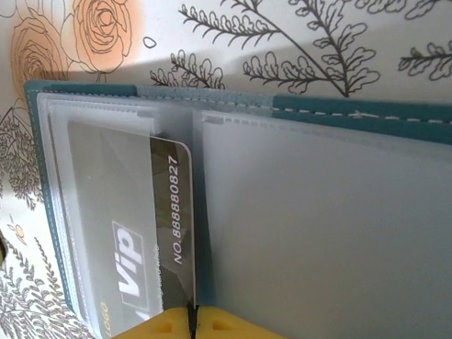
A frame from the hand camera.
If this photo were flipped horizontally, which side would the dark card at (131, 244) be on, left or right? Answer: right
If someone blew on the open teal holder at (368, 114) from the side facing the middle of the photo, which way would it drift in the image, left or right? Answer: right
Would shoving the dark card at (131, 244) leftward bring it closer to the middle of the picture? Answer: no
